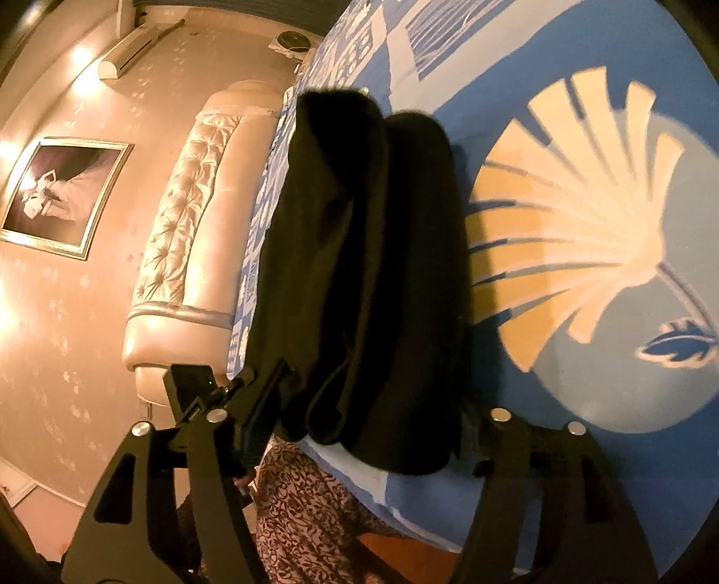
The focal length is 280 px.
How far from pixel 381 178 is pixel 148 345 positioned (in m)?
1.371

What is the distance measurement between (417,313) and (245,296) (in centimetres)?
97.0

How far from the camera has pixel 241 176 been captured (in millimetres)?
1293

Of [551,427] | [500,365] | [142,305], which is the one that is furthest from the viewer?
[142,305]

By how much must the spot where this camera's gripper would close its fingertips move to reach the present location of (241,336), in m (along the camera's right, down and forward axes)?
(-0.427, 0.121, 0.780)

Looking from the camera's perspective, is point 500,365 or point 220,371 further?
point 220,371

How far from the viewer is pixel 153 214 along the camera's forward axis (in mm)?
1314

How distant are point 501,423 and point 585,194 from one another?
85mm

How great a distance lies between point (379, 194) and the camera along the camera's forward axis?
0.118m

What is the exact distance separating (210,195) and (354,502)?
4.810 feet

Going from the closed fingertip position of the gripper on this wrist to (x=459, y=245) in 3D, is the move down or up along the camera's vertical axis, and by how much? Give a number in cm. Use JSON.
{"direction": "up", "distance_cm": 5.7}

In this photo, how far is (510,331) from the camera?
95 mm

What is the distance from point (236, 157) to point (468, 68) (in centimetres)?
153.7

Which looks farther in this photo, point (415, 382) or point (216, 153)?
point (216, 153)

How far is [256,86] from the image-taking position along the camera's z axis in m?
1.431

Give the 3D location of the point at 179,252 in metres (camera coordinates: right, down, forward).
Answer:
(-0.903, -0.197, 1.150)

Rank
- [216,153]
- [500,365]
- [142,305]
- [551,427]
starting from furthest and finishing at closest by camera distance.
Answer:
[216,153]
[142,305]
[500,365]
[551,427]

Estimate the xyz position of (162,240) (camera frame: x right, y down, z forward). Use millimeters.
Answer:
(-1029, -271, 1147)

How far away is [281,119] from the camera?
4.485ft

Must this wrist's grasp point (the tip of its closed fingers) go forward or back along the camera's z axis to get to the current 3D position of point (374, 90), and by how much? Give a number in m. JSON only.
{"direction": "forward", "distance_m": 0.130}

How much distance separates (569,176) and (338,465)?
236mm

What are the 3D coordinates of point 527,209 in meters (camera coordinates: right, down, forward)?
(0.067, -0.034, 0.094)

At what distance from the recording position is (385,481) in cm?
13.9

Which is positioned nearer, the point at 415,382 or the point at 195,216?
the point at 415,382

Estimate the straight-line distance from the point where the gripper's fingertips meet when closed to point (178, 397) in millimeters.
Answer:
330

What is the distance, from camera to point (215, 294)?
1.141 meters

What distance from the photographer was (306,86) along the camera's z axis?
928mm
